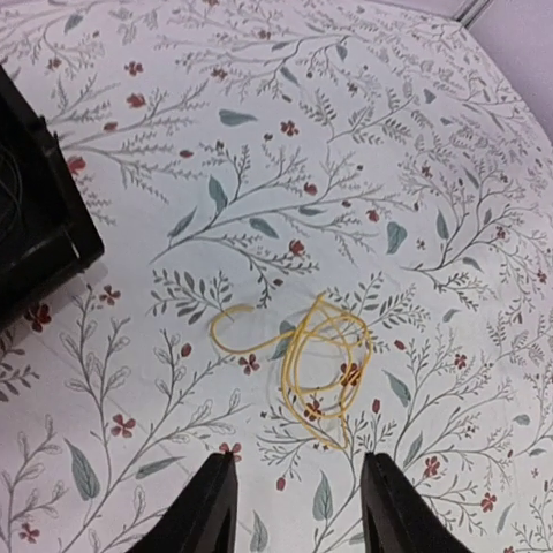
gripper-frame in-plane end effector move to the black tray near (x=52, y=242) - left: 5 in, up: 1 in
the matt printed table cover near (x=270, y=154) gripper-relative location - left: 1 in, up: 2 in, forward: 10 in
the black tray axial distance ahead of gripper - 4 in
